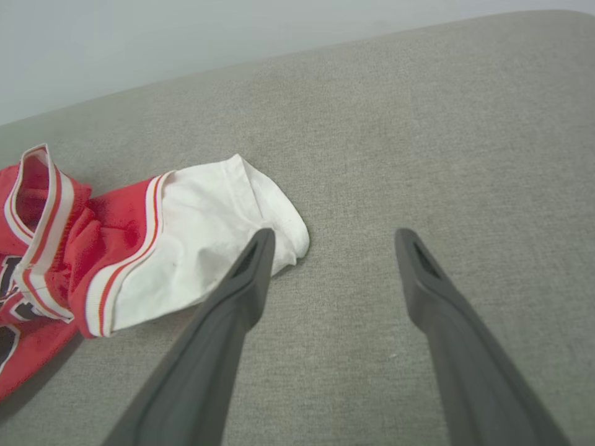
point 129,210 distance from viewpoint:
24.7 cm
depth at point 330,39:
52.8 cm
distance point 132,295 to point 25,236:
12.9 cm
point 194,248 distance from point 330,39:
49.6 cm
point 592,395 depth (from camera):
12.6 cm
point 26,347 depth from viewpoint:
21.4 cm
point 132,295 camera distance:
17.7 cm
point 194,248 depth from viewpoint:
19.0 cm
